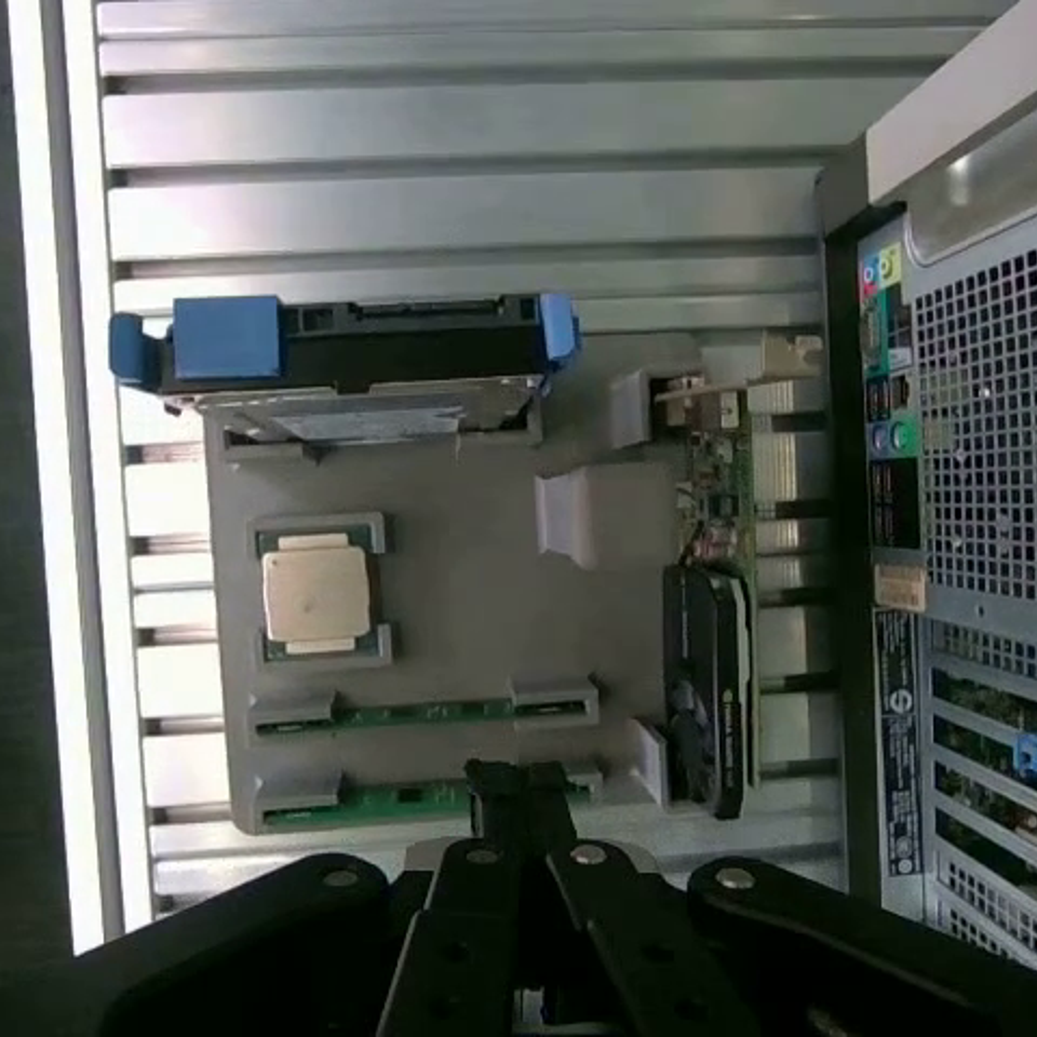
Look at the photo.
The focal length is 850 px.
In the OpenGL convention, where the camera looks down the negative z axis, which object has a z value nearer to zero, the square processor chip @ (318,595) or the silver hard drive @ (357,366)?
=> the silver hard drive
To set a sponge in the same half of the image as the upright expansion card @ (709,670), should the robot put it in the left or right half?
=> right
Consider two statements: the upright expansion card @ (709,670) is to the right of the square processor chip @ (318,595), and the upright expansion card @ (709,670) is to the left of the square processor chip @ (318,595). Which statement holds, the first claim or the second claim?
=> the first claim
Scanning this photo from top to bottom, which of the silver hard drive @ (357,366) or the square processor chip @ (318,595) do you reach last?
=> the square processor chip
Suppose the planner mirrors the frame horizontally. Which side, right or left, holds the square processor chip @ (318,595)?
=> right
